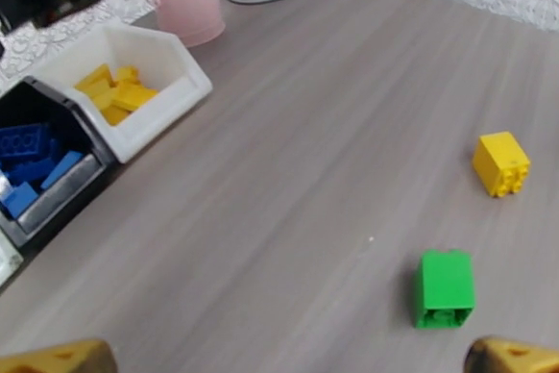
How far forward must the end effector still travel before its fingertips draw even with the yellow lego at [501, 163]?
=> 0.186 metres.
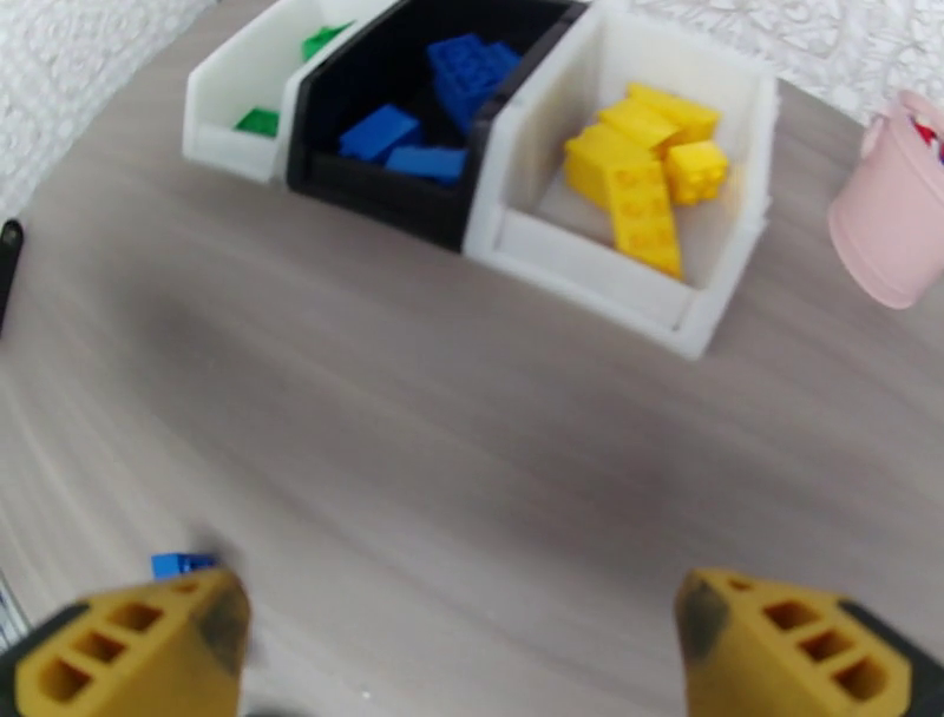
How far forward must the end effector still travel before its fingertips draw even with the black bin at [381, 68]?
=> 0.271 metres.
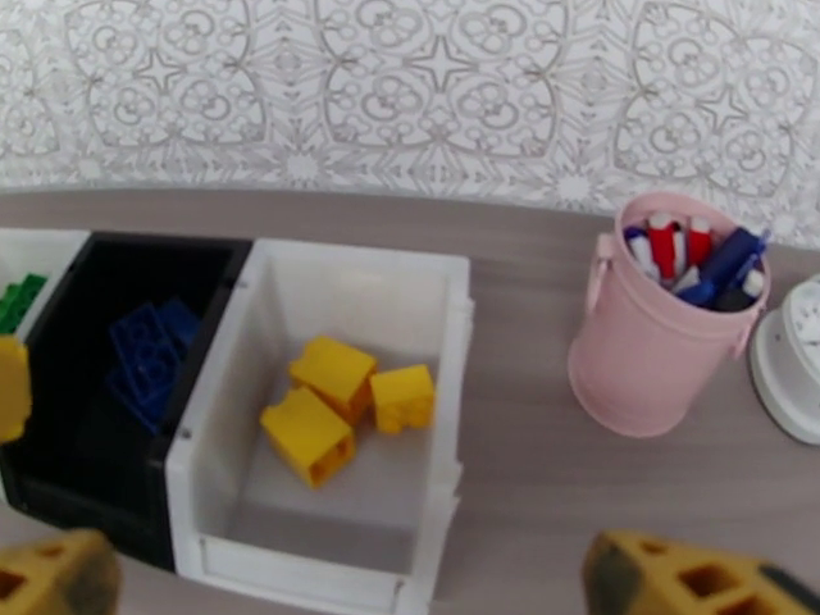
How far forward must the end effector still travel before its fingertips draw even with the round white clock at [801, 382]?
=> 0.142 metres.
